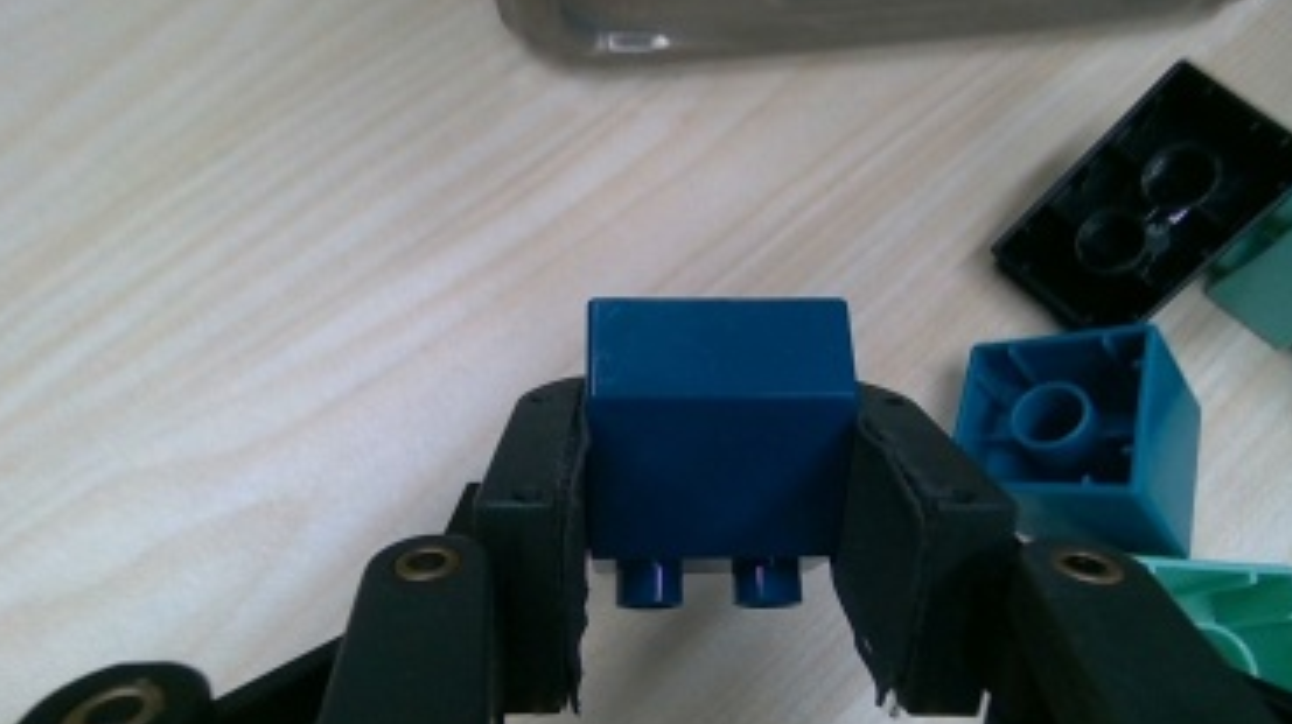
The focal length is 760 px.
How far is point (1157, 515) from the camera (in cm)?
12.0
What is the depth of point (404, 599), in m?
0.07
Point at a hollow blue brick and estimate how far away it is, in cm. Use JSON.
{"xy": [1080, 414], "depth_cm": 13.3}
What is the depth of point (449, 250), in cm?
16.5
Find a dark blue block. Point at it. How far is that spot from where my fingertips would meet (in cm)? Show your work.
Where the fingertips would meet: at (708, 456), depth: about 11.4 cm
Dark blue block: at (719, 375), depth: about 9.2 cm
Forward = object depth - fingertip depth = 9.2 - 11.4 = -2.2 cm
Right of the fingertips: about 0.0 cm
Down from the fingertips: about -1.1 cm
Distance = sqrt(forward^2 + right^2 + down^2) = sqrt((-2.2)^2 + 0.0^2 + (-1.1)^2) = 2.5 cm
